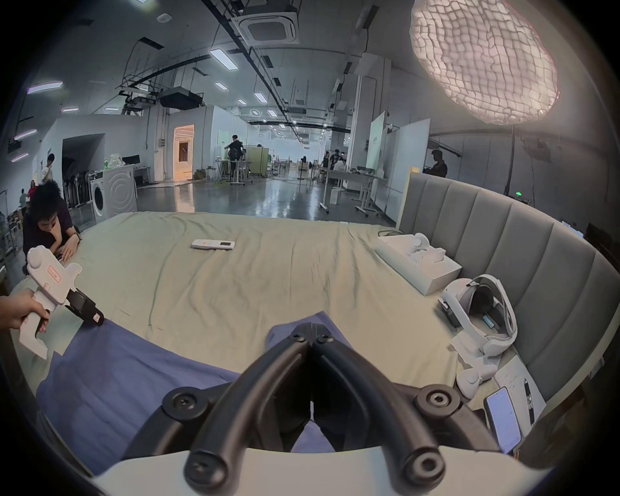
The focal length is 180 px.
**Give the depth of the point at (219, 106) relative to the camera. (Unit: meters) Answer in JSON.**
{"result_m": 5.30}

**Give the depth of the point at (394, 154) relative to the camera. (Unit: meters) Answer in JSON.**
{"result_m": 3.11}

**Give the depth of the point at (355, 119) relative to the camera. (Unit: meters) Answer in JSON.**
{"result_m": 4.89}

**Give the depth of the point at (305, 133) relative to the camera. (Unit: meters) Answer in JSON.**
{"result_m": 6.00}

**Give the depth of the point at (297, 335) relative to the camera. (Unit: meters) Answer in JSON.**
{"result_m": 0.09}

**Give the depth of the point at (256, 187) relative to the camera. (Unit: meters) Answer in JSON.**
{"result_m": 4.87}

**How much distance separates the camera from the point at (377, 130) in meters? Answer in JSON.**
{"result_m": 3.38}

